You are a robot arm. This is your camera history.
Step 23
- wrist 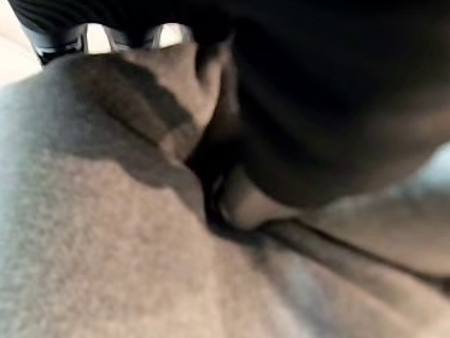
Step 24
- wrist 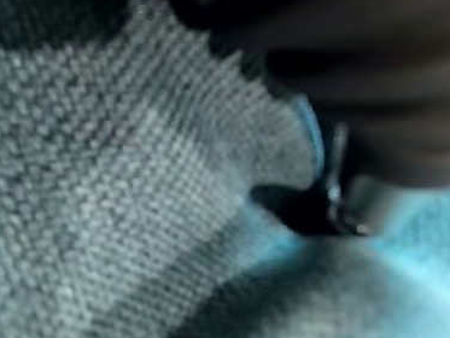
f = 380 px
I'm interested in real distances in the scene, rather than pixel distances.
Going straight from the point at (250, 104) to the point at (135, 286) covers five centimetres.
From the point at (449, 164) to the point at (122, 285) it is six centimetres.
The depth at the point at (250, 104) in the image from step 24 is nine centimetres.
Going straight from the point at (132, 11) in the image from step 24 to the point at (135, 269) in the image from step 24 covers five centimetres.
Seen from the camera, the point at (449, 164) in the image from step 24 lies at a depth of seven centimetres.
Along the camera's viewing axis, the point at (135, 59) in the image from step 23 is ten centimetres out.
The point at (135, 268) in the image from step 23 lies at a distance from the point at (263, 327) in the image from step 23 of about three centimetres.
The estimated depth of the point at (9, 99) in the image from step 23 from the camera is nine centimetres.
